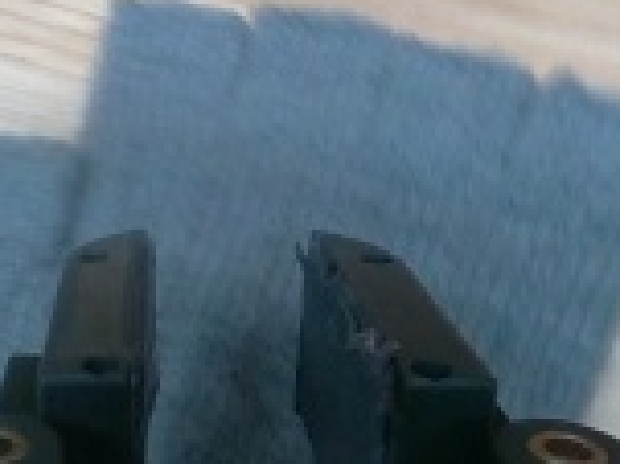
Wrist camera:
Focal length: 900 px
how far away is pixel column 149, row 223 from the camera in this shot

134 mm

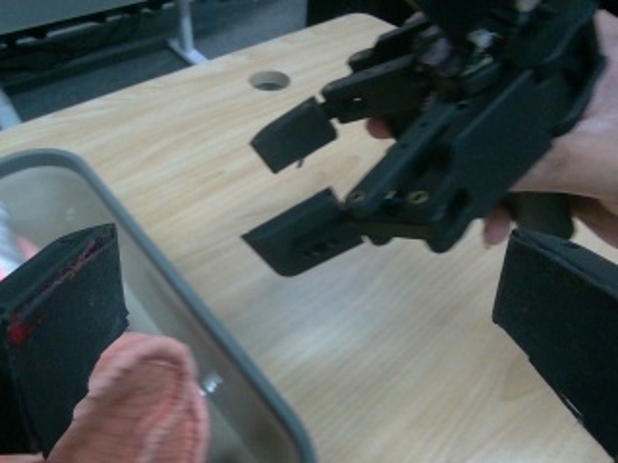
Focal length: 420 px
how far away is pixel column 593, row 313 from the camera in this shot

73 mm

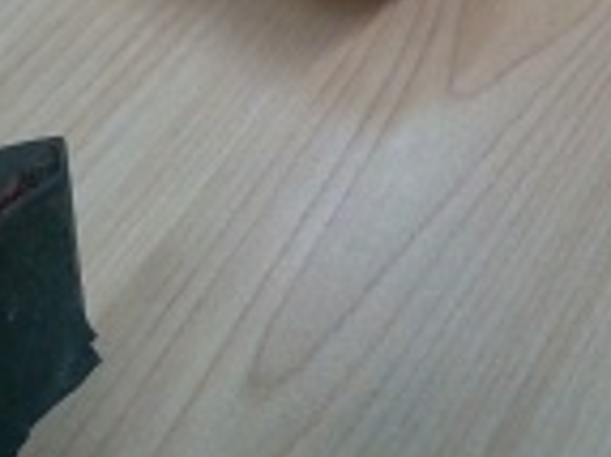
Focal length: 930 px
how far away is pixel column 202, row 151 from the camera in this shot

161 mm

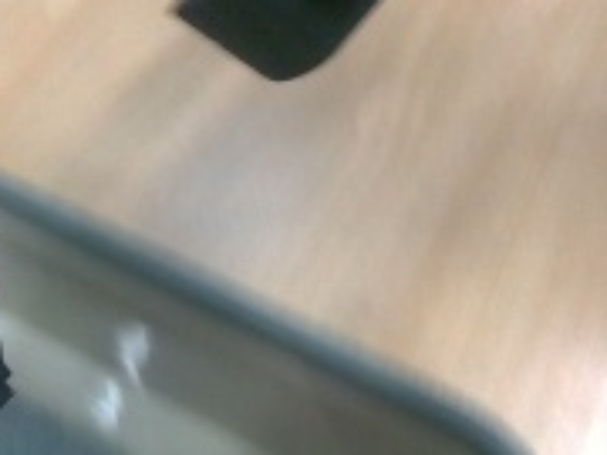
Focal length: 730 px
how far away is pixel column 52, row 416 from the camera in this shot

228 mm

